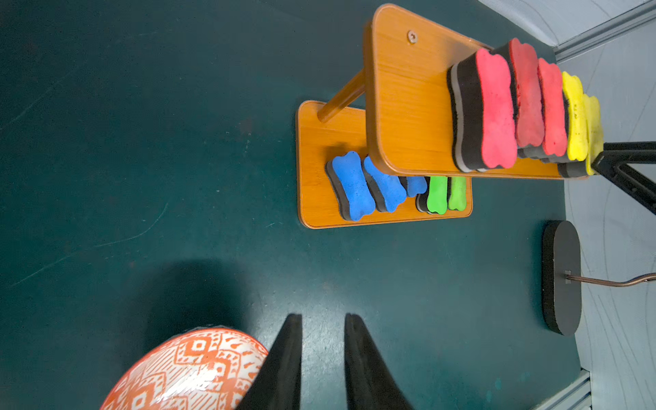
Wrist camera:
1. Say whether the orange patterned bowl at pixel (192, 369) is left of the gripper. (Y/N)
Y
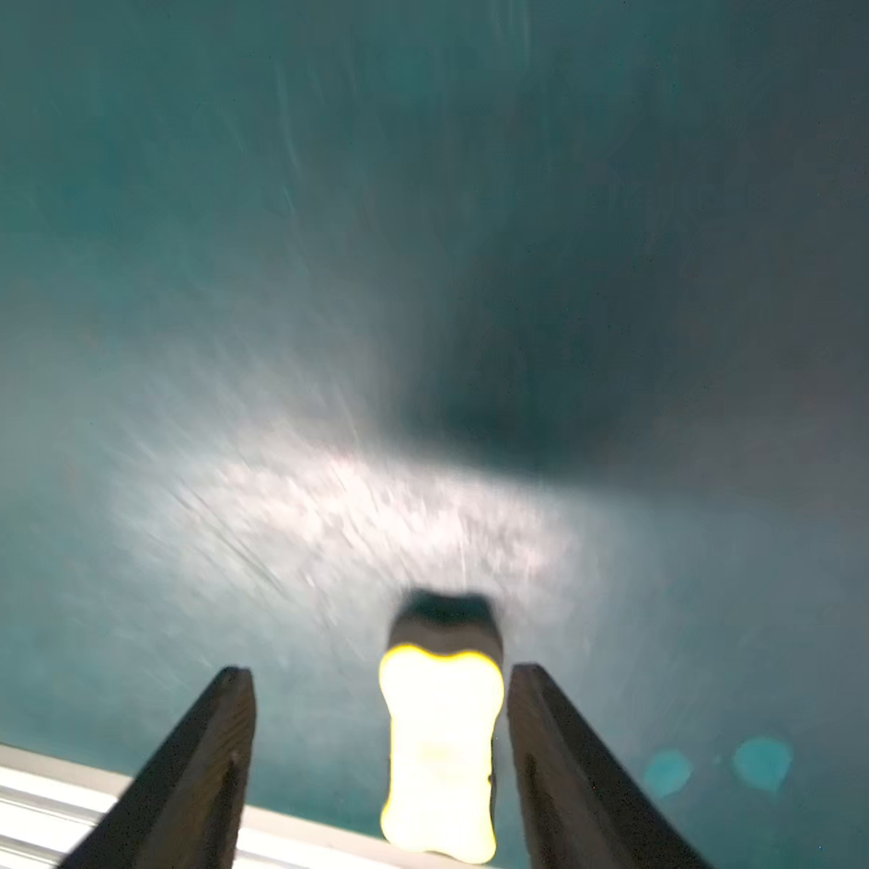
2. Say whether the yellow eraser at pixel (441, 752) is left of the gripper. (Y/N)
N
